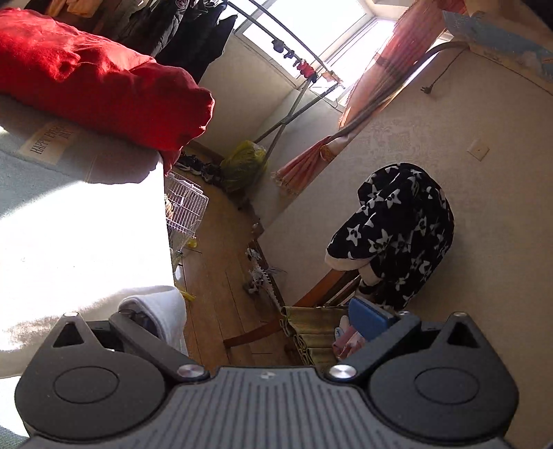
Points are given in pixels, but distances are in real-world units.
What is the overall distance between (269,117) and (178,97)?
1984 millimetres

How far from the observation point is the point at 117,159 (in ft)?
1.378

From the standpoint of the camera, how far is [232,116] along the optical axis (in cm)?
214.6

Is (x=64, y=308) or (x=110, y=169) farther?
(x=110, y=169)

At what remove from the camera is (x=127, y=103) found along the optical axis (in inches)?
16.20

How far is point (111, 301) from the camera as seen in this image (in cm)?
24.3

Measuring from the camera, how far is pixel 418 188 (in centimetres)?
61.3

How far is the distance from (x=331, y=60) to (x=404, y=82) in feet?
4.062

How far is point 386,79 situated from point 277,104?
124.2 centimetres

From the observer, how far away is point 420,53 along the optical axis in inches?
41.34

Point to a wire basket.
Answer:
(186,207)

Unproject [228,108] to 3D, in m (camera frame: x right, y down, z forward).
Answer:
(-0.354, -1.157, 2.077)

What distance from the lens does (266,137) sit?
2.139 m

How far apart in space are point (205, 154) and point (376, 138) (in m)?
1.537

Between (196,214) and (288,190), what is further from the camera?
(288,190)

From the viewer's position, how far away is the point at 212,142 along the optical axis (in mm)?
2254

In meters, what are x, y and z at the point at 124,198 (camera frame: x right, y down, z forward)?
(-0.236, -0.065, 0.375)

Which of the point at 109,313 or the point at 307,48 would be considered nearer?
the point at 109,313
